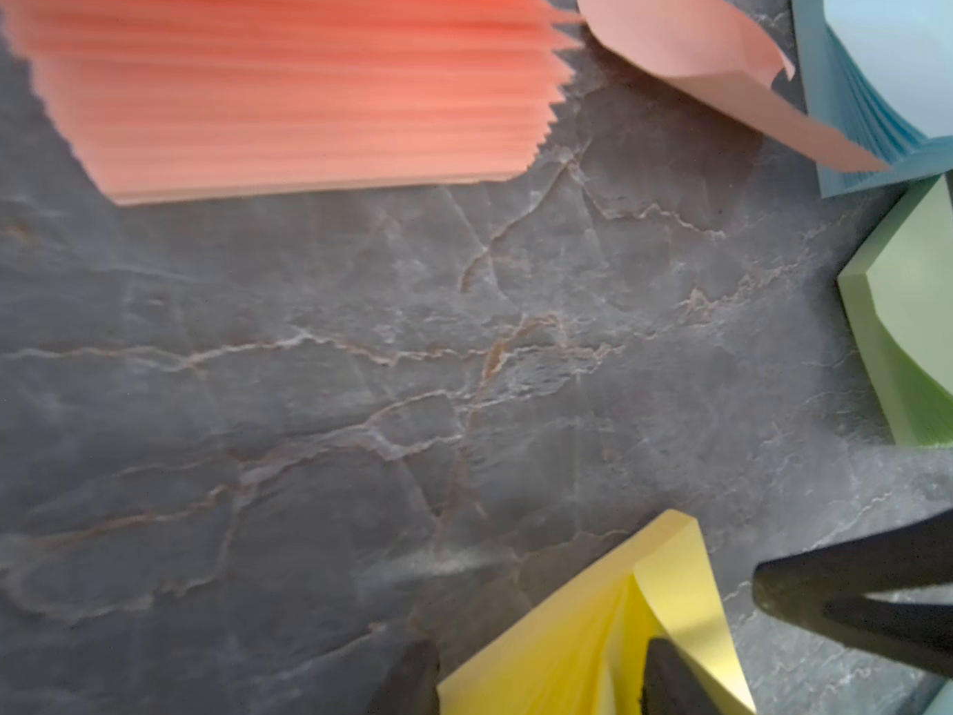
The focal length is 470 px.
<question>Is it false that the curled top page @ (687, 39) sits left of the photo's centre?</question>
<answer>yes</answer>
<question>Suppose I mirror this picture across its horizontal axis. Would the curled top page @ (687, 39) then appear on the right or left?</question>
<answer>right</answer>
